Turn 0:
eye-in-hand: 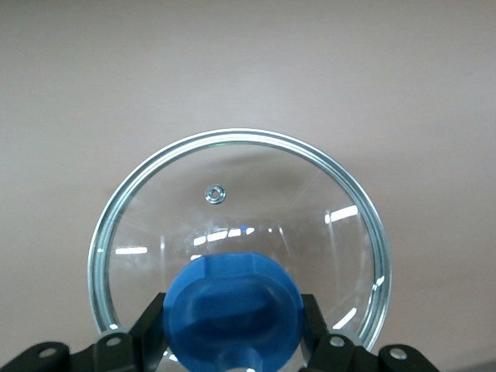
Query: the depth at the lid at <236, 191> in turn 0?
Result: 344 millimeters
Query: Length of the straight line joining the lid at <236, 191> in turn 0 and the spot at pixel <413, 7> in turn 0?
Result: 259 millimeters
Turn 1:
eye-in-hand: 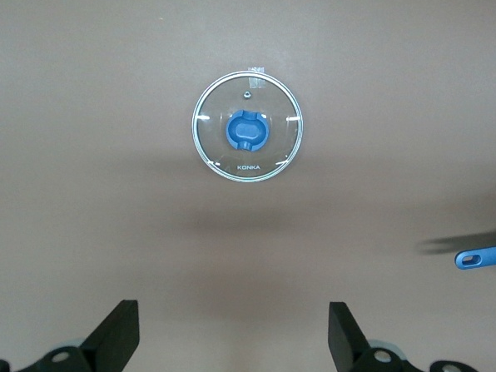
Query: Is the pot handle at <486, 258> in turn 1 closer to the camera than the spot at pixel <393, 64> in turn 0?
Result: No
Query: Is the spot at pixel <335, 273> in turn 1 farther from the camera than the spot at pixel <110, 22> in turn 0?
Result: Yes
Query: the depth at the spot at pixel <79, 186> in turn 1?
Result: 523 millimeters
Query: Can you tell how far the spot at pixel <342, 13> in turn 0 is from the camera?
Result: 321 millimeters
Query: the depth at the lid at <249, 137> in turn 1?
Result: 483 millimeters
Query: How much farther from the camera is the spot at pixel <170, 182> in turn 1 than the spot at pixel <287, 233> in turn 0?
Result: 188 millimeters
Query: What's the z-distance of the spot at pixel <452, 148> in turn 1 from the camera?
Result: 519 millimeters
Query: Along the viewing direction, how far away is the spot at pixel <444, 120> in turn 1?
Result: 507 millimeters
